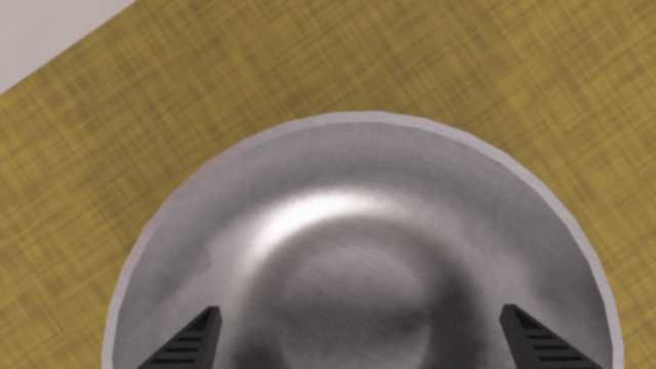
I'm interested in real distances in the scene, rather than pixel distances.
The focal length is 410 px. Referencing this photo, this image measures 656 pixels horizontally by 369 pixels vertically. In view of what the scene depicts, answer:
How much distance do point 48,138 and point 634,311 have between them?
0.236m

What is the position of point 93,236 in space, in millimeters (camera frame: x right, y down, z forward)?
(-91, 20, 160)

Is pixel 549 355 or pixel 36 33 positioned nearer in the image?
pixel 549 355

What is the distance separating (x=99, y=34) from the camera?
159 mm

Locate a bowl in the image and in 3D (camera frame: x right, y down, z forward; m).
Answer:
(361, 254), at (0.013, 0.026, 0.155)

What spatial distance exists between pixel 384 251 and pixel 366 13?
9.1 centimetres

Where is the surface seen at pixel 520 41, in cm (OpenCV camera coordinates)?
(7.4, -5.5, 15.8)

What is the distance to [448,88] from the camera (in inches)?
6.24

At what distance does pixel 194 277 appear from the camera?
0.140 metres

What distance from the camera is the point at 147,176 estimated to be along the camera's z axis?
0.159 metres

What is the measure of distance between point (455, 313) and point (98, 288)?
0.450ft

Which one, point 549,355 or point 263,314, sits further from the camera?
point 263,314

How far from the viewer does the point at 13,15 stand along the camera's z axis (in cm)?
91.3

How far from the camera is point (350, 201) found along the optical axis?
5.92 inches

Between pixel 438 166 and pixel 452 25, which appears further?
pixel 452 25

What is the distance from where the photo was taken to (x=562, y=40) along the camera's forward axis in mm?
158

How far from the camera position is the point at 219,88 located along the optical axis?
15.9 centimetres

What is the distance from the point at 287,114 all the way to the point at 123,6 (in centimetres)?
94.3
